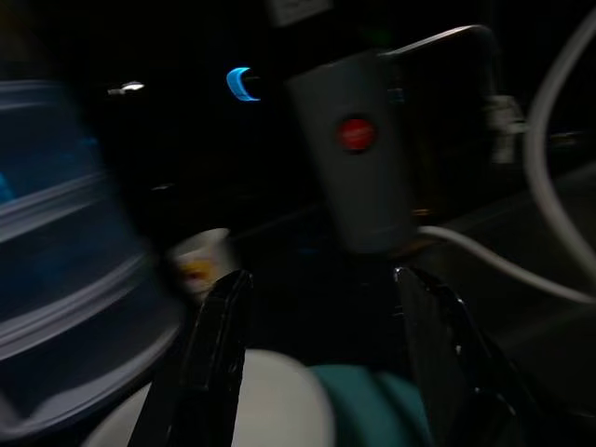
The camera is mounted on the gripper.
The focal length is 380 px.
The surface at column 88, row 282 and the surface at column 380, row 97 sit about thirty-eight centimetres from each other.
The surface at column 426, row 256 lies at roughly fifty centimetres from the camera.
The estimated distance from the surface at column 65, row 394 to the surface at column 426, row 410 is forty-four centimetres.
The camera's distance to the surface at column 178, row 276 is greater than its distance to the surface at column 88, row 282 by eleven centimetres.
